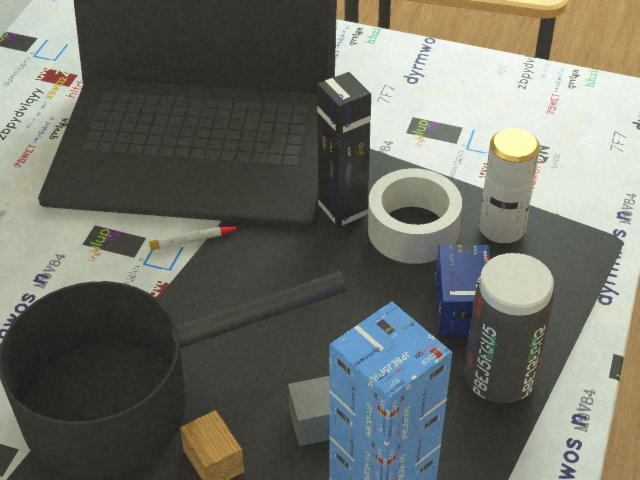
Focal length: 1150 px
### Depth comparison between point column 161, row 51 and the can at column 508, row 185: which is farther? Reply in plain English.
That's point column 161, row 51.

### depth of point column 106, row 172
Reply in plain English.
1370 mm.

### Camera distance of the cube at column 310, row 410? Reply in plain English.
It's about 1094 mm away.

### Does the box at column 457, row 285 fall at a range of less than 2800 mm from the camera? Write 1 for yes and 0 for no.
1

### how far is it the cube at column 310, row 410 to the box at column 457, row 285
Reply in plain English.
They're about 211 mm apart.

### Okay, how far behind point column 489, row 348 does point column 437, row 202 sit? Reply in plain English.
Just about 228 mm.

### Estimate the camera's range to the jar at column 508, row 327. Reply in plain English.
I'd say 1059 mm.

